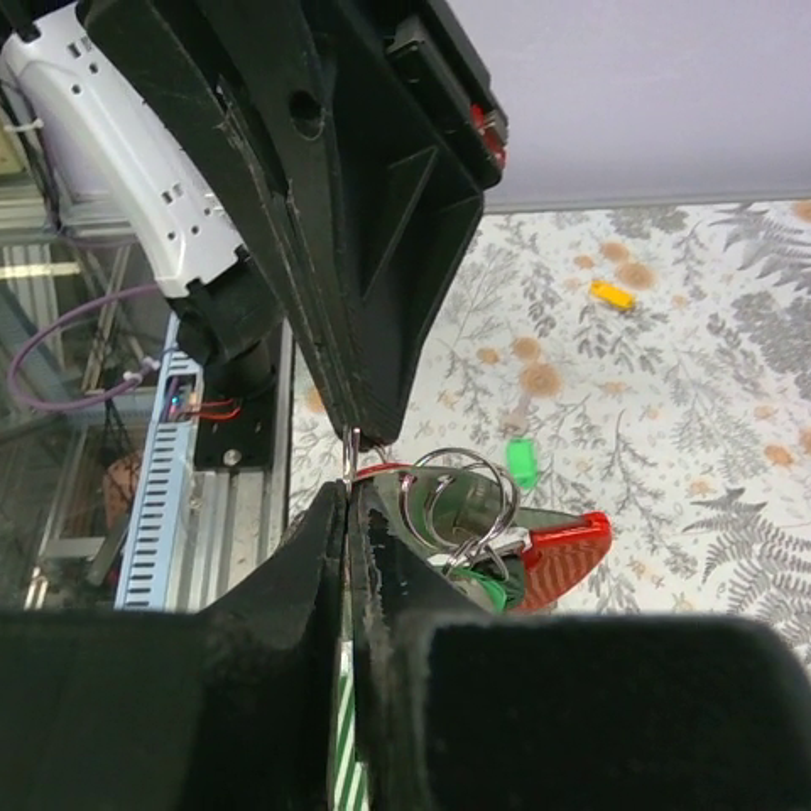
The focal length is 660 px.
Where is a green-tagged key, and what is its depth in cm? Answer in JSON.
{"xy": [522, 465], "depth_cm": 56.6}
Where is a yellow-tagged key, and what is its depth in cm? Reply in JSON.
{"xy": [615, 296], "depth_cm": 67.5}
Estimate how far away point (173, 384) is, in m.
0.643
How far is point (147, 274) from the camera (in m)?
0.743
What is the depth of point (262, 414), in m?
0.607
